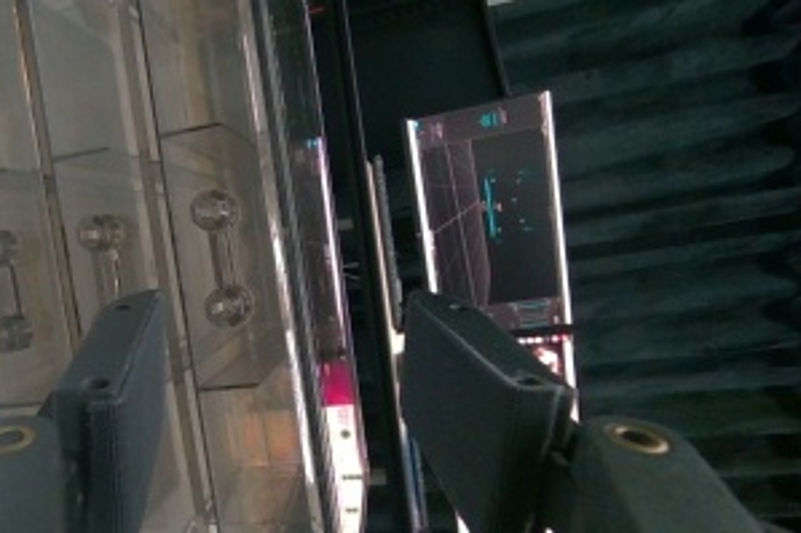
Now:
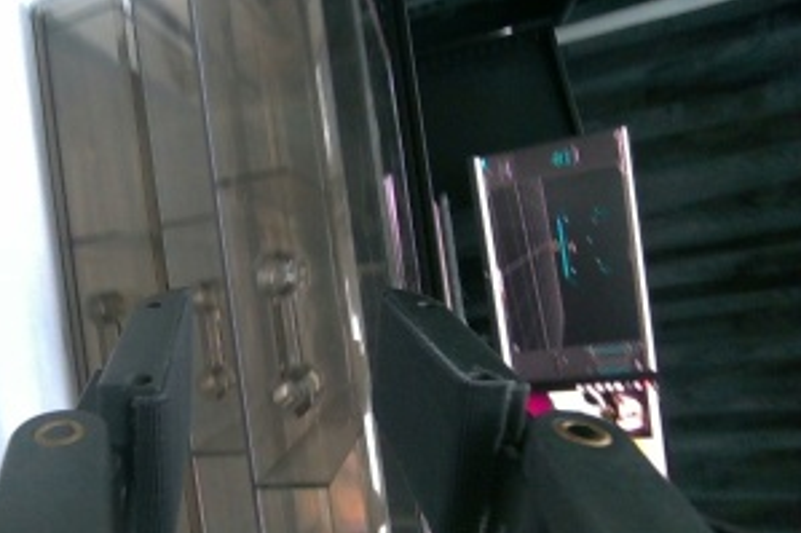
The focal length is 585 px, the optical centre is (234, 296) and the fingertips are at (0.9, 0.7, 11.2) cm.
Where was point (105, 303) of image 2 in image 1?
out of view
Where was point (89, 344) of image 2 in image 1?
out of view
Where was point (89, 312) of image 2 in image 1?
out of view
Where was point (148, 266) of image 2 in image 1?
[41, 204]
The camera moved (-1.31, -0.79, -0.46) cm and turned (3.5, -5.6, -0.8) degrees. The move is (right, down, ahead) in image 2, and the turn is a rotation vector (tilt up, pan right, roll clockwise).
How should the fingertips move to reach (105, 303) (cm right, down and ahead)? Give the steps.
Match in image 1: out of view, so can't triangulate
Estimated depth: about 18.8 cm
Right of the camera = (x - centre x) * depth / focal length = (105 - 234) * 18.8 / 585 = -4.1 cm
Down from the camera = (y - centre y) * depth / focal length = (303 - 296) * 18.8 / 585 = 0.2 cm
Offset = (right, down, depth) - fingertips = (-4.1, 0.2, 18.8) - (0.9, 0.7, 11.2) = (-5.0, -0.5, 7.6) cm
If I closed now, would that point be between the fingertips? no
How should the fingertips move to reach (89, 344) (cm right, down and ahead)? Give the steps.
Match in image 1: out of view, so can't triangulate
Estimated depth: about 19.0 cm
Right of the camera = (x - centre x) * depth / focal length = (89 - 234) * 19.0 / 585 = -4.7 cm
Down from the camera = (y - centre y) * depth / focal length = (344 - 296) * 19.0 / 585 = 1.6 cm
Offset = (right, down, depth) - fingertips = (-4.7, 1.6, 19.0) - (0.9, 0.7, 11.2) = (-5.6, 0.9, 7.8) cm
If I closed now, would that point be between the fingertips? no
